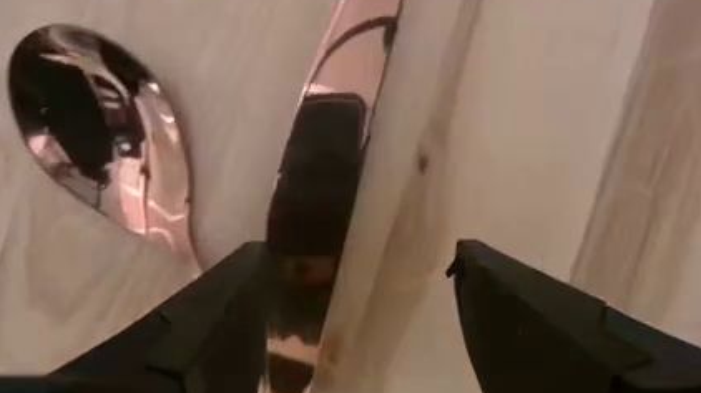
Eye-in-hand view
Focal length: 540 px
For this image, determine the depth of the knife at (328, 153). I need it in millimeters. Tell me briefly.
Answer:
I'd say 127 mm.
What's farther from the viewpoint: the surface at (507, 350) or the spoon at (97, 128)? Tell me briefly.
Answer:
Looks like the spoon at (97, 128).
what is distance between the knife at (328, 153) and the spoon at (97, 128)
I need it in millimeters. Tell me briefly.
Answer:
Best guess: 56 mm.
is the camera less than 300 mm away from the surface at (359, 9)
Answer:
yes
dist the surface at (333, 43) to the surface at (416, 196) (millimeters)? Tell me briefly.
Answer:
It comes to 44 mm.
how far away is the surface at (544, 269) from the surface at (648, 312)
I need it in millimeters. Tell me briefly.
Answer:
Around 29 mm, point to point.
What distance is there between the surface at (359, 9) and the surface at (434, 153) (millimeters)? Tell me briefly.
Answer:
About 41 mm.
